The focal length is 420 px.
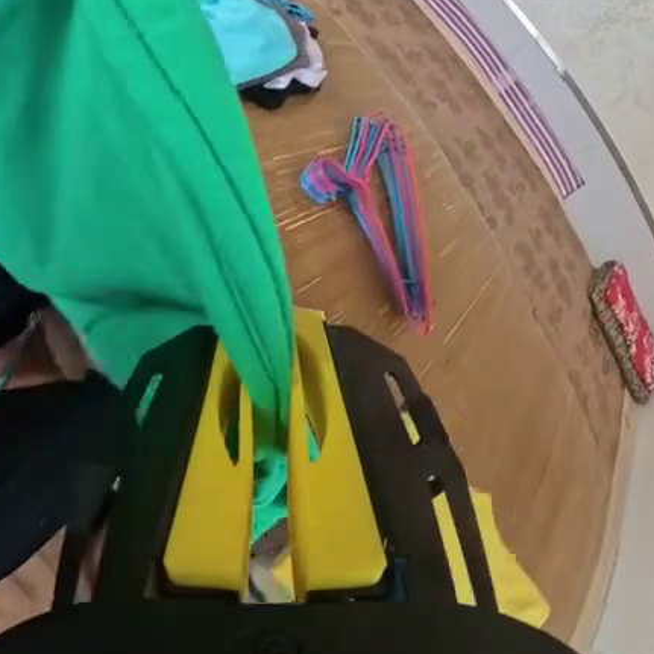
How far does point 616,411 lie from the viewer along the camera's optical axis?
1395 mm

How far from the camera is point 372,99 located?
3.128 ft

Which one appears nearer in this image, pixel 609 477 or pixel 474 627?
pixel 474 627

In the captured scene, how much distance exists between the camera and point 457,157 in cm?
114.6

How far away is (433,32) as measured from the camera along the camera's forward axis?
5.053ft

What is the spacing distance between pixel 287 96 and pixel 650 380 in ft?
5.873

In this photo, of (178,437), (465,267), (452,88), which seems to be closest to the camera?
(178,437)

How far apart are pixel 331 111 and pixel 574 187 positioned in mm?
1401

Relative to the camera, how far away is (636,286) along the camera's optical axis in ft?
5.566

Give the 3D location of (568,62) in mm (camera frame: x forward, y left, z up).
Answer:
(1441, -1044, 1088)

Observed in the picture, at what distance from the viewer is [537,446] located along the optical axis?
917 mm

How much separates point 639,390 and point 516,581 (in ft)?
5.207

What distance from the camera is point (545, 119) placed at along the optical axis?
5.276 ft

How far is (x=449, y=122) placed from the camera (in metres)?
1.217

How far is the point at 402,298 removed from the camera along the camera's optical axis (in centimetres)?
65.5

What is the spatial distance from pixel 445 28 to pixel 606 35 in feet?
2.309

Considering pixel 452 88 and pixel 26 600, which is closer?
pixel 26 600

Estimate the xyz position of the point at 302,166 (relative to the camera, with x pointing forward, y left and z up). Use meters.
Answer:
(0.693, 0.038, 0.274)

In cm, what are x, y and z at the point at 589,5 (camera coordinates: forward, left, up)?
(126.6, -111.6, 128.8)

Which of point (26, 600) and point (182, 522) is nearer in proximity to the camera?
point (182, 522)

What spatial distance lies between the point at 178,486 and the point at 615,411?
1.747 meters

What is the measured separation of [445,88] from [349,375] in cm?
154.9

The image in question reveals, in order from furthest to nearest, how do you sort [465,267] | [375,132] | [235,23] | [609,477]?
[609,477] → [465,267] → [375,132] → [235,23]
